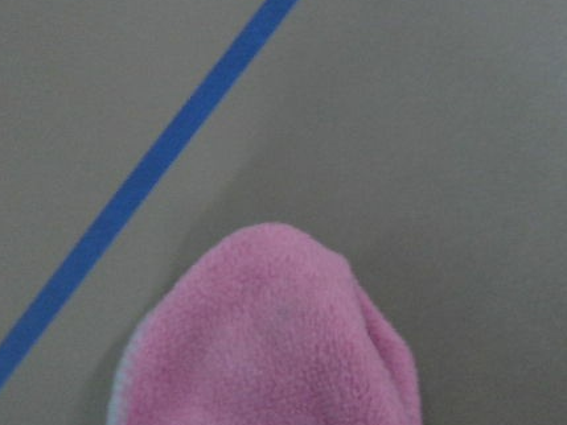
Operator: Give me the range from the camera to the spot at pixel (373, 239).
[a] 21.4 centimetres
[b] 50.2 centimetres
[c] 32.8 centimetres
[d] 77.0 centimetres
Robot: [a]
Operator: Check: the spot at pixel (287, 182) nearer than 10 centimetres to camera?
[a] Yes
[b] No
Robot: [b]
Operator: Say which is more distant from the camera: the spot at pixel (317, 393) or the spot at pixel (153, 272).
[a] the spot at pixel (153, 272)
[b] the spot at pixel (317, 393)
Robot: [a]
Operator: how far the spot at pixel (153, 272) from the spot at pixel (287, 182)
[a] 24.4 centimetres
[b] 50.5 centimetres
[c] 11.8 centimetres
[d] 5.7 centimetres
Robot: [d]
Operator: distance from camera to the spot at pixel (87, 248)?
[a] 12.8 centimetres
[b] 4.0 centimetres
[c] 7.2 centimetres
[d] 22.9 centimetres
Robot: [d]
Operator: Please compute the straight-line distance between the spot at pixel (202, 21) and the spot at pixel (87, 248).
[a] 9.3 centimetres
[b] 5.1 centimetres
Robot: [a]
